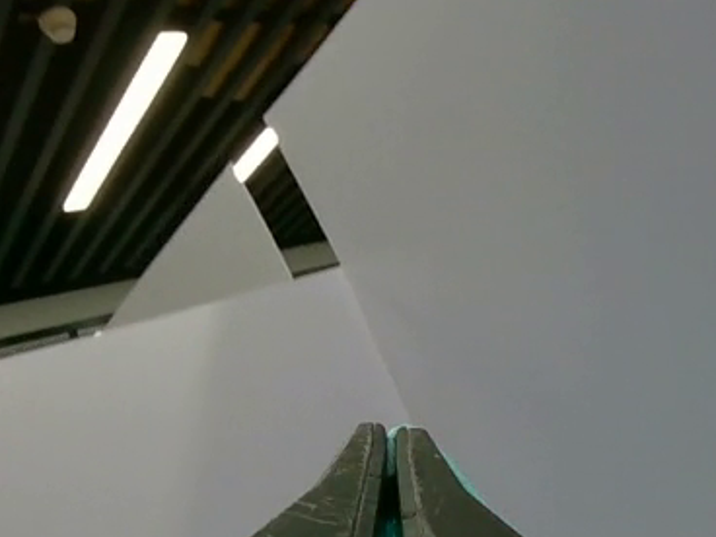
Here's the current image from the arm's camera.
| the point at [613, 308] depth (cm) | 69.8 |
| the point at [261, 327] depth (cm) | 91.1 |
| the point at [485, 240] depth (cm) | 79.0 |
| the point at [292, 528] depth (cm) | 9.0 |
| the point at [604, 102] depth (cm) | 67.3 |
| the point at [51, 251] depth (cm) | 451.5 |
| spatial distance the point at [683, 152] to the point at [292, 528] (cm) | 61.9 |
